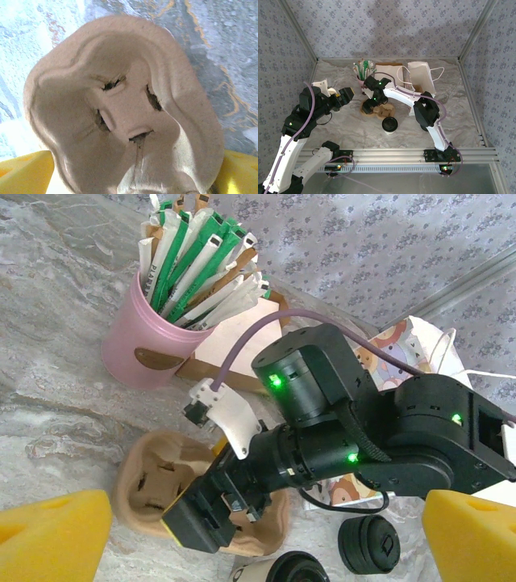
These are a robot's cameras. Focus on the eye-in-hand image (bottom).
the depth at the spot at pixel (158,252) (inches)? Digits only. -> 12.0
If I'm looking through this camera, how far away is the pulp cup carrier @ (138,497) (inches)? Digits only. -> 13.4
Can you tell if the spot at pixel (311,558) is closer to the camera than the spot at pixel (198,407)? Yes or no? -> no
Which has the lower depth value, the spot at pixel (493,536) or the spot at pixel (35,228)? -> spot at pixel (493,536)
